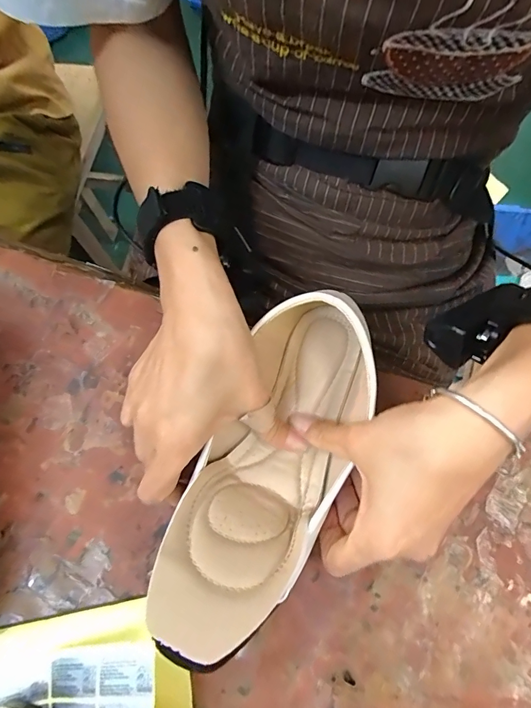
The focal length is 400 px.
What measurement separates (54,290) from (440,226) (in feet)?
1.099

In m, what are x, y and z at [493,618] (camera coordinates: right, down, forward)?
(0.139, 0.162, 0.244)

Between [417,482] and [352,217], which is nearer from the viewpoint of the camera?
[417,482]

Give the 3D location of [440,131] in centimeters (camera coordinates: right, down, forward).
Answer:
(12.3, -15.7, 28.2)

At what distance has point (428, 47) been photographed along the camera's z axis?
0.198 meters

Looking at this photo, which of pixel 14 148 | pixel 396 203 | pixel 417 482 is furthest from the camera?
pixel 14 148

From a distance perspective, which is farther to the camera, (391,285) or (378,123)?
(391,285)

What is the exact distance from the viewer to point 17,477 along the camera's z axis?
0.945 ft

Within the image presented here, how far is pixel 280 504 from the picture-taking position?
0.825 feet

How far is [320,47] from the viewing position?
21.0cm

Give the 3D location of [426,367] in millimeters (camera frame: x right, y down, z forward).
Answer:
(158, 13, 393)

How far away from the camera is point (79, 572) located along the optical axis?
0.264 m

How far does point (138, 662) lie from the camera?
0.716 feet

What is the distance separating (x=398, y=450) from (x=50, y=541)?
0.238 m

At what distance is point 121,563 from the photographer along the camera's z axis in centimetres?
26.4

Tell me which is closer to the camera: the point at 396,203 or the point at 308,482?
the point at 308,482

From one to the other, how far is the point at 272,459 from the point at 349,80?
240mm

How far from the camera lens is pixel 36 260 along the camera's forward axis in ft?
1.159

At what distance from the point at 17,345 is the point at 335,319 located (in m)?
0.257

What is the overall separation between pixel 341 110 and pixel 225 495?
26.0 centimetres

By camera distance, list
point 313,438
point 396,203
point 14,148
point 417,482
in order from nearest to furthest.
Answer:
1. point 417,482
2. point 313,438
3. point 396,203
4. point 14,148

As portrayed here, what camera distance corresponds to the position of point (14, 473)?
0.289 m

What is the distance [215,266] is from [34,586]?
9.36 inches
